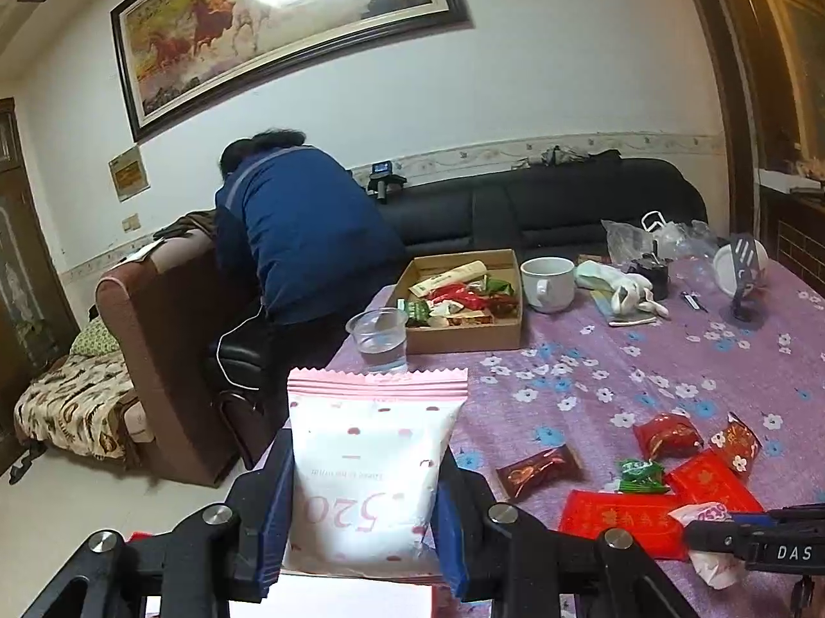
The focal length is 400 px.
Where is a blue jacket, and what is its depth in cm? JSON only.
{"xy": [298, 223], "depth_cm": 92.4}
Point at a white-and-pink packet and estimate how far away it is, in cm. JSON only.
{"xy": [369, 437], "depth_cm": 9.6}
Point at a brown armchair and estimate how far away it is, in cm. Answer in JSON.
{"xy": [165, 305], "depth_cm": 120.7}
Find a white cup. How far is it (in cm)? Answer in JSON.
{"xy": [547, 278], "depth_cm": 50.7}
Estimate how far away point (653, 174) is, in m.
1.163
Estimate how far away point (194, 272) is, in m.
1.322
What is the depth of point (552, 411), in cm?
35.7
